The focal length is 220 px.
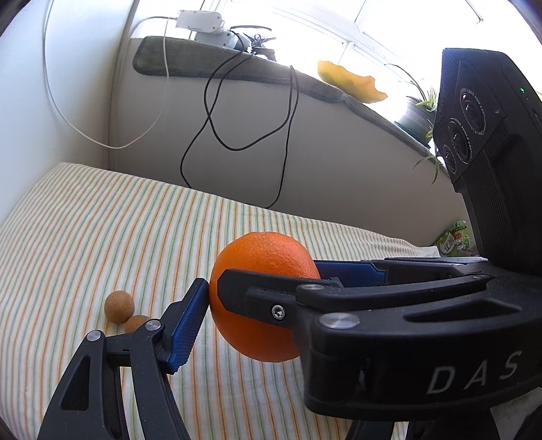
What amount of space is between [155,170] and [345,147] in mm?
425

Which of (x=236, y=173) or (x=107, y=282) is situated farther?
(x=236, y=173)

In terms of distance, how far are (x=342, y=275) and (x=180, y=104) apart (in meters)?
0.399

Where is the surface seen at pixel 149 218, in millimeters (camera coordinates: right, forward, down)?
(-131, 212, -2)

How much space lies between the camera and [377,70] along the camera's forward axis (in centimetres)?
92.2

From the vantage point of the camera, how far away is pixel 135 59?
0.264 meters

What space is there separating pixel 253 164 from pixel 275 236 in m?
0.366

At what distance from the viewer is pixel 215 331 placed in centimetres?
15.7

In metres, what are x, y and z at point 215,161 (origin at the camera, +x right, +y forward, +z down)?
(-0.115, 0.438, -0.123)

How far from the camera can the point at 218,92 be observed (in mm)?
320

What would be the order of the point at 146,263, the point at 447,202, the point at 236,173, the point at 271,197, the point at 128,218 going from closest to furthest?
the point at 146,263, the point at 128,218, the point at 236,173, the point at 271,197, the point at 447,202

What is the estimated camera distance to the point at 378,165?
48.7 cm

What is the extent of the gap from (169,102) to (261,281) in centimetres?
40.6

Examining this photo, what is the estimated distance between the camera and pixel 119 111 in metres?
0.328

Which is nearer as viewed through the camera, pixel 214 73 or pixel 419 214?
pixel 214 73

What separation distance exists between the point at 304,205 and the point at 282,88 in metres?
0.294

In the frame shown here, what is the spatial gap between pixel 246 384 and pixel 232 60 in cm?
44.7

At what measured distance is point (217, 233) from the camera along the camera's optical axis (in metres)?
0.235

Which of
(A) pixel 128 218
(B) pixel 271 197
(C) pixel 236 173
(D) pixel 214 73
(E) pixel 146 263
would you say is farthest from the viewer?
(B) pixel 271 197

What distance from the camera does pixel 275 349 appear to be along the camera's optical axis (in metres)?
0.092

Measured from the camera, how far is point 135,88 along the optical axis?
0.306 meters

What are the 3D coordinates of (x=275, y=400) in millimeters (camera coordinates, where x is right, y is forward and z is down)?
(4, 126, 139)

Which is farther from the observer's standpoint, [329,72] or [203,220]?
[329,72]
